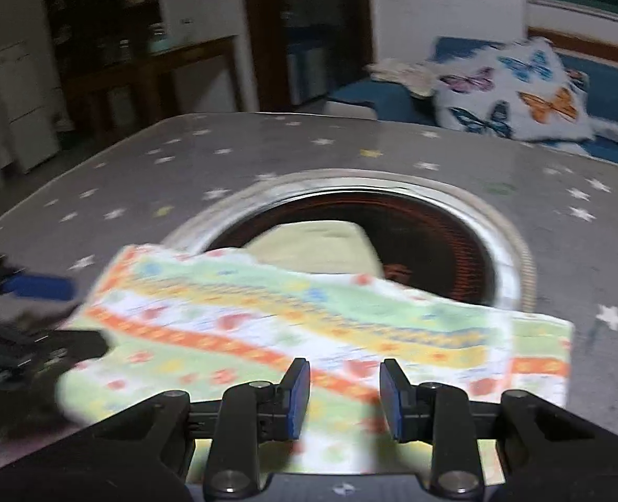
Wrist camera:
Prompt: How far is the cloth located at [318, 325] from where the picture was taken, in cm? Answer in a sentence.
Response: The range from the camera to the cloth located at [318, 325] is 21.9 centimeters.

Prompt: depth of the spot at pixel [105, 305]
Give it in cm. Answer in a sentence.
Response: The spot at pixel [105, 305] is at a depth of 25.2 centimeters.

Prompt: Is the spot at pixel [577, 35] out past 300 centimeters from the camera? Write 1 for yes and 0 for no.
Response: 0

